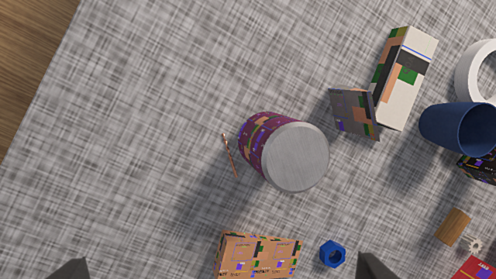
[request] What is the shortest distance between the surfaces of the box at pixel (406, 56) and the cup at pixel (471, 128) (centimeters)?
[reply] 4.3
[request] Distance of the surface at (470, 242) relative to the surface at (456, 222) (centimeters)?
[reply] 4.6
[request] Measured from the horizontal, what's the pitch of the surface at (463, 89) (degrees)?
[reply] 90
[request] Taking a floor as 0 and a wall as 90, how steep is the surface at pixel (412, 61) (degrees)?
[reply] 0
